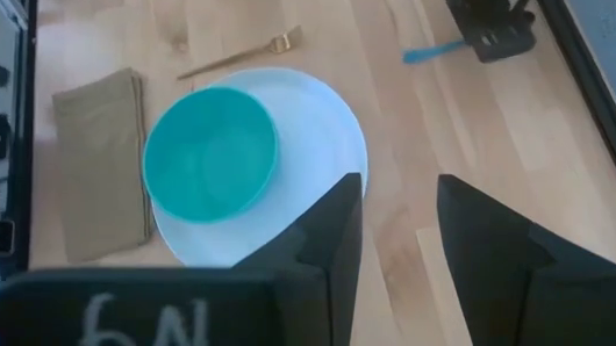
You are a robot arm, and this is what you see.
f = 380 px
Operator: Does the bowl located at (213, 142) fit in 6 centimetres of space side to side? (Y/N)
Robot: N.
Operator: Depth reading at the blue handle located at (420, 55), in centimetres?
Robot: 49.5 centimetres.
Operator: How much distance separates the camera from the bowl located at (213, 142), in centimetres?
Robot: 46.4 centimetres.
